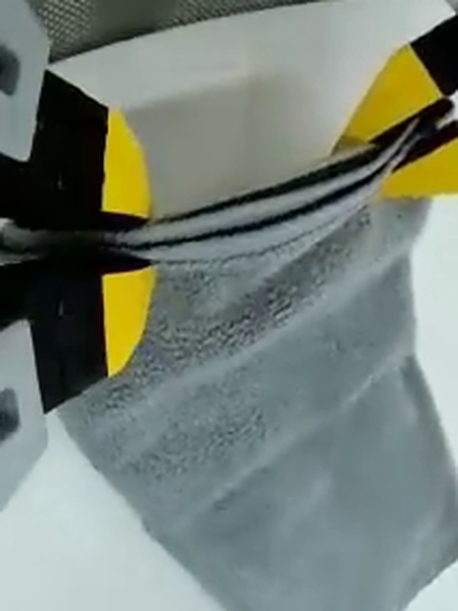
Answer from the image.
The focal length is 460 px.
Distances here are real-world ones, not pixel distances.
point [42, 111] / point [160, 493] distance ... 0.190 m
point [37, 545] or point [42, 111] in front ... point [42, 111]
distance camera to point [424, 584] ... 0.303 m
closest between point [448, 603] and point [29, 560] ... point [29, 560]
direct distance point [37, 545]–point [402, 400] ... 0.228 m
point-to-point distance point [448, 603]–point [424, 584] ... 0.078 m
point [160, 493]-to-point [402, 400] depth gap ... 0.050 m
